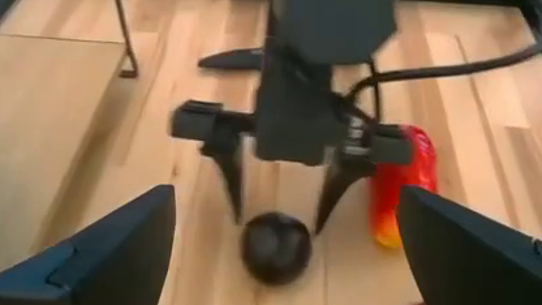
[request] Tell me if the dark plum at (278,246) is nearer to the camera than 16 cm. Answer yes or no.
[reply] No.
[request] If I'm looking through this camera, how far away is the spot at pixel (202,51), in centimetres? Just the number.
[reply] 52.7
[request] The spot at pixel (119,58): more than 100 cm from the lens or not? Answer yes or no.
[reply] No.
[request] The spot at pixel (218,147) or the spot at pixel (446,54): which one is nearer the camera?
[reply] spot at pixel (218,147)
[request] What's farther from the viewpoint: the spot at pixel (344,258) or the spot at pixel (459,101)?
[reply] spot at pixel (459,101)
